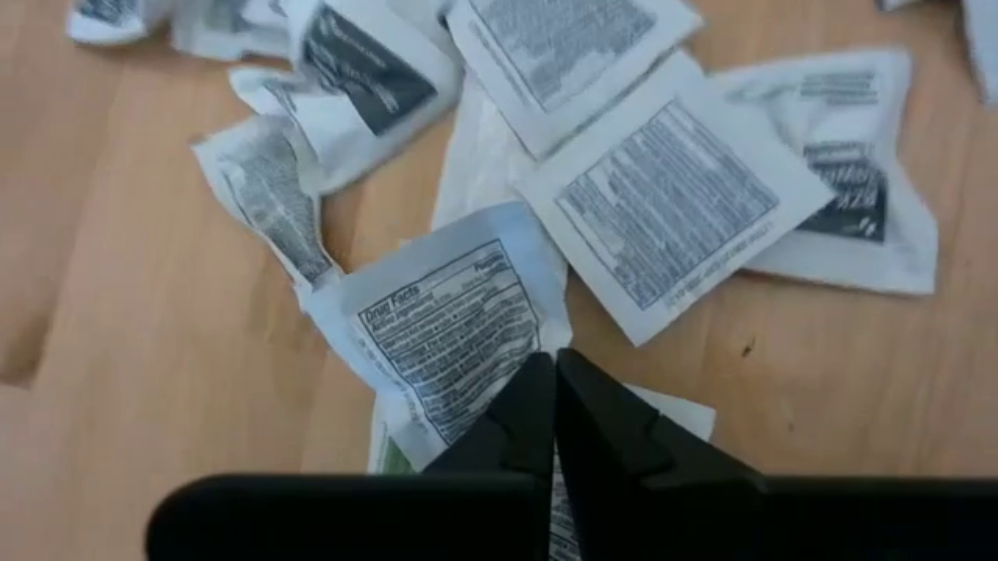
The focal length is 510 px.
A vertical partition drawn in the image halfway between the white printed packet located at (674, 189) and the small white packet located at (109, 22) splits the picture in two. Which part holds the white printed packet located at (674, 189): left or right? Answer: right
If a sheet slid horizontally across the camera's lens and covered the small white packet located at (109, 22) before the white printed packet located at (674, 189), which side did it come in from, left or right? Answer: left
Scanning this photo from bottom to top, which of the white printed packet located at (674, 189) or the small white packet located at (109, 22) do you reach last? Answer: the small white packet
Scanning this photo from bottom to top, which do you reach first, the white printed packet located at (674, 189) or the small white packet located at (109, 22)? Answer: the white printed packet
